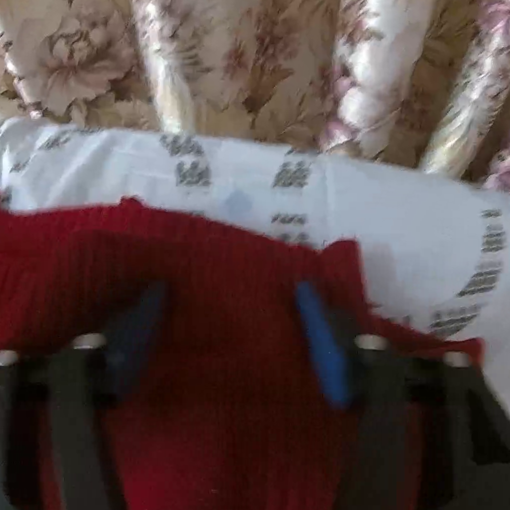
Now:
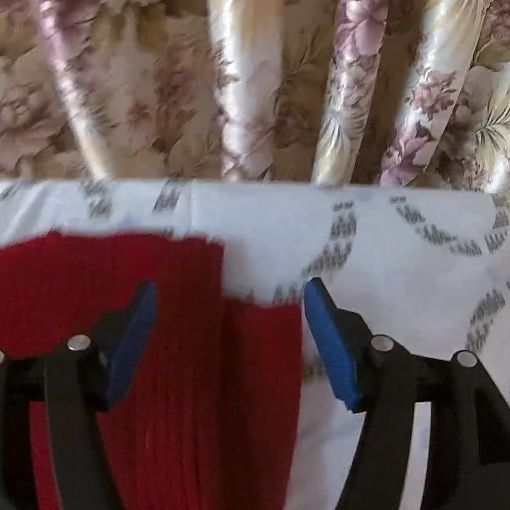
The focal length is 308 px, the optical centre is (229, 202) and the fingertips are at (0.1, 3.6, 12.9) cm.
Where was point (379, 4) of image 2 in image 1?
out of view
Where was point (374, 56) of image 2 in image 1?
out of view
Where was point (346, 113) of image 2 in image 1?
[483, 104]
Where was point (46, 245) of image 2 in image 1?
[117, 218]
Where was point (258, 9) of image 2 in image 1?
out of view
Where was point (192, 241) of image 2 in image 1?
[345, 243]
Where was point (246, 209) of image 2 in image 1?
[393, 199]
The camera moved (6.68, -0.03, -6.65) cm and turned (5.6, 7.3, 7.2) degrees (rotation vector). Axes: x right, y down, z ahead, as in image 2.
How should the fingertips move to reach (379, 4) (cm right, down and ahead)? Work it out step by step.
Match in image 1: out of view, so can't triangulate
Depth by eye ≈ 20.5 cm
Right of the camera ≈ 13.1 cm
Down from the camera ≈ -17.3 cm
From the fingertips = (right, down, depth) - fingertips = (13.1, -17.3, 20.5) - (0.1, 3.6, 12.9) = (13.0, -20.9, 7.6) cm
If I closed now, would that point be between the fingertips? no
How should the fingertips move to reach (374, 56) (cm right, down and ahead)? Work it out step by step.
Match in image 1: out of view, so can't triangulate
Depth by eye ≈ 24.6 cm
Right of the camera ≈ 13.8 cm
Down from the camera ≈ -13.9 cm
From the fingertips = (right, down, depth) - fingertips = (13.8, -13.9, 24.6) - (0.1, 3.6, 12.9) = (13.7, -17.5, 11.7) cm
If I closed now, would that point be between the fingertips? no
